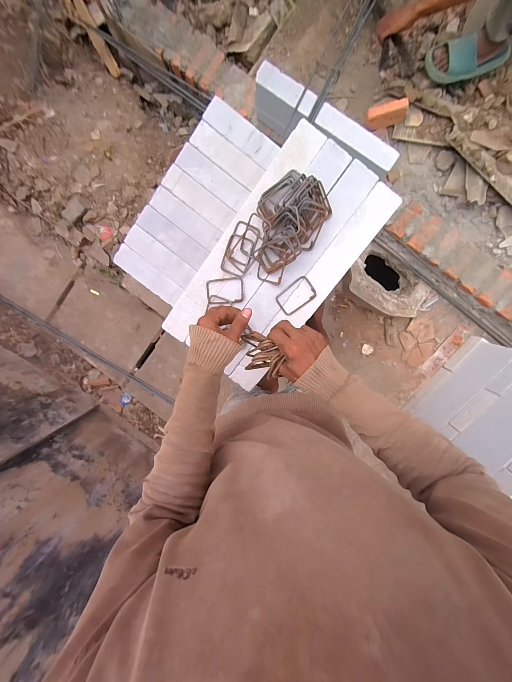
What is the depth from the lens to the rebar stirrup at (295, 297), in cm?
65.3
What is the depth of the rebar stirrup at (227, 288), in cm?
66.6
